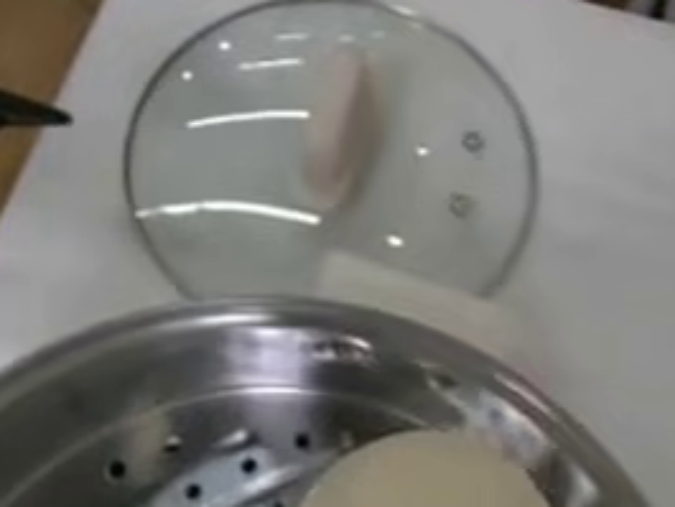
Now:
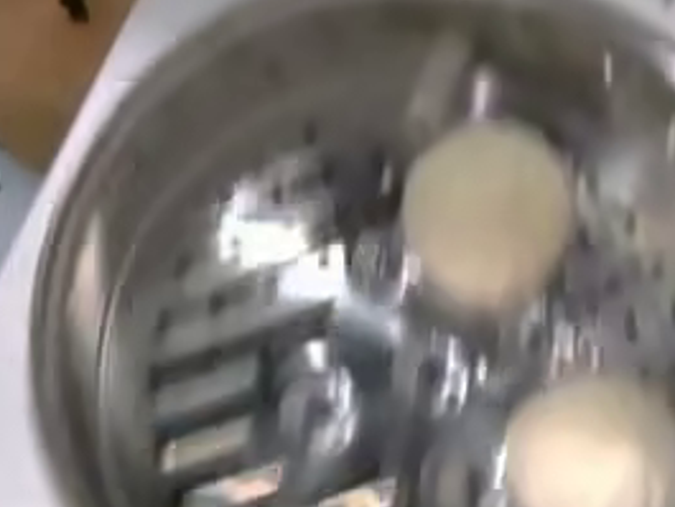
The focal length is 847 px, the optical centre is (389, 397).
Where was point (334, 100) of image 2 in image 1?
[155, 433]
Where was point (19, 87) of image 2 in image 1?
out of view
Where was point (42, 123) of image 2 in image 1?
out of view
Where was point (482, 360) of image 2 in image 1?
out of view
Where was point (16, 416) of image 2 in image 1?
out of view
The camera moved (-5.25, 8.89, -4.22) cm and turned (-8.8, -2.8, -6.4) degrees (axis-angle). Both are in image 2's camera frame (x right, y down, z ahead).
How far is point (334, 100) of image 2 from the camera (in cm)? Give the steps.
In image 1: (155, 433)
Lens distortion: small
Without the rotation = (155, 433) rotated by (8.8, 2.8, 6.4) degrees = (202, 279)
Disparity in y = 279 - 100 = 179 px
Pixels from centre = 279 - 397 = -118 px
Depth = (focal length * move down - pixels from centre * move ahead) / disparity = (847 * 8.89 - (-118) * (-4.22)) / 179 = (7529.83 - 497.96) / 179 = 7031.87 / 179 = 39.3 cm
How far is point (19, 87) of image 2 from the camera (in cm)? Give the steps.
In image 1: out of view, so can't triangulate
Depth ≈ 140.4 cm
